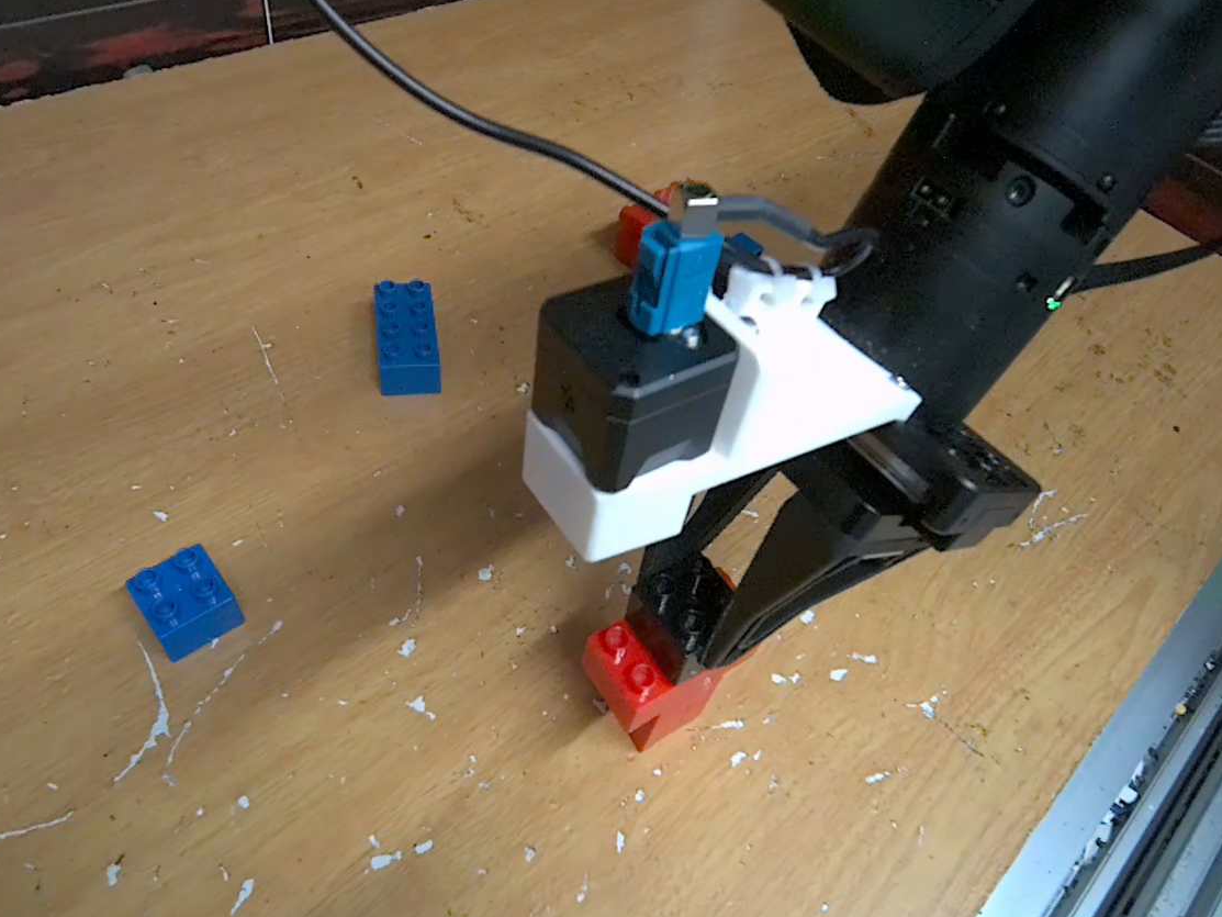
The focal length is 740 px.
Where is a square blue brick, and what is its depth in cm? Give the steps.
Pixel: (182, 596)
Opposite edges: (162, 563), (209, 641)
Size in pixels = sqrt((209 - 162)**2 + (641 - 563)**2) = 91 px
True size ~ 3.6 cm
Distance = focal length * true size / size in pixels = 740 * 3.6 / 91 = 29.3 cm
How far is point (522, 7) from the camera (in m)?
0.659
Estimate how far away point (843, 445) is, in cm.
19.6
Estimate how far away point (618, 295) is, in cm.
15.0
